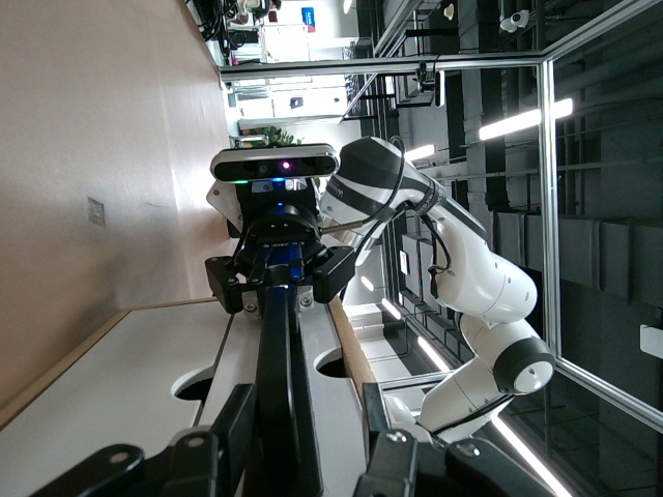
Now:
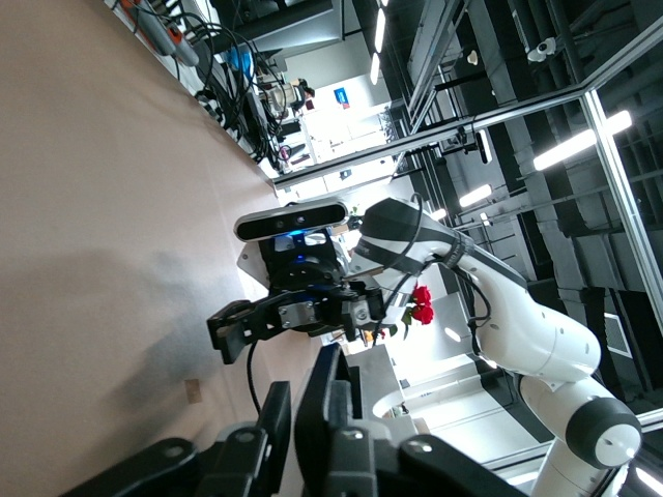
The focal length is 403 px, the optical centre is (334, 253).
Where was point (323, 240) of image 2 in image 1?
moved
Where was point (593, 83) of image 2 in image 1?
[552, 53]
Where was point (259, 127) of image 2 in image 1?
[214, 0]
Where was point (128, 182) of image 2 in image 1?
out of view
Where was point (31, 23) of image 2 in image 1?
out of view
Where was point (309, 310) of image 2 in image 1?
moved
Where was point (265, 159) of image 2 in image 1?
[215, 41]
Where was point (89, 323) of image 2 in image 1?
out of view
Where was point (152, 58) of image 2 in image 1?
out of view
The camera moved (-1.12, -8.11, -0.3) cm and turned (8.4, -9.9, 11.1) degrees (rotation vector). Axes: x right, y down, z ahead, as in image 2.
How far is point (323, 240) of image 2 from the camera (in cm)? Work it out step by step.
Same point in image 1: it moved, so can't triangulate
Estimated depth ≈ 38.5 cm
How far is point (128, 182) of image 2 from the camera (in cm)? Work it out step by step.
Same point in image 1: out of view, so can't triangulate
Estimated depth ≈ 40.3 cm
